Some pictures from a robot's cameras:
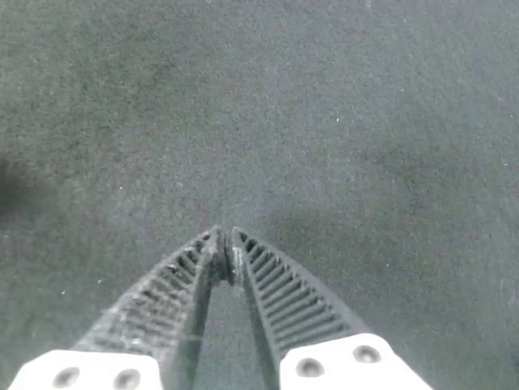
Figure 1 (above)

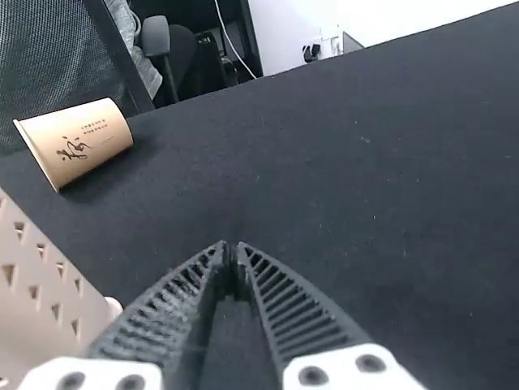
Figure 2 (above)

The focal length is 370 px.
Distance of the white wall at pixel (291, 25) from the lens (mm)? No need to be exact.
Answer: 1476 mm
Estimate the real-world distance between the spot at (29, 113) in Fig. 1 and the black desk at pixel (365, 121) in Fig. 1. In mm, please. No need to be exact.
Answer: 172 mm
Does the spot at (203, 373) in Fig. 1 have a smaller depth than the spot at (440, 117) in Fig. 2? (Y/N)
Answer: Y
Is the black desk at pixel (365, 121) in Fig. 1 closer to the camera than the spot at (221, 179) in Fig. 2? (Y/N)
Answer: Y
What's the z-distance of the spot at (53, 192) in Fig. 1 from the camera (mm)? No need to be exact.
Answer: 170 mm
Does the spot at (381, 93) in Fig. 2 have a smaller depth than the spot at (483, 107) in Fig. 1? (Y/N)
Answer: N
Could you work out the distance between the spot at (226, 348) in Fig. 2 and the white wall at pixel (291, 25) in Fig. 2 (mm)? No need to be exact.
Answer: 1483 mm
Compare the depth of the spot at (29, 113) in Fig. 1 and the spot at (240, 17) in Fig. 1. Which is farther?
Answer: the spot at (240, 17) in Fig. 1
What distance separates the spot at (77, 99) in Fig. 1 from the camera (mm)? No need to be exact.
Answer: 185 mm
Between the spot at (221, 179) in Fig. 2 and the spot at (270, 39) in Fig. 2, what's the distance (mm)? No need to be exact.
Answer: 1371 mm
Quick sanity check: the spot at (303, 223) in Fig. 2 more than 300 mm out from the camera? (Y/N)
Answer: N
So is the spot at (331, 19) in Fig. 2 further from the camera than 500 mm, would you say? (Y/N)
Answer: Y
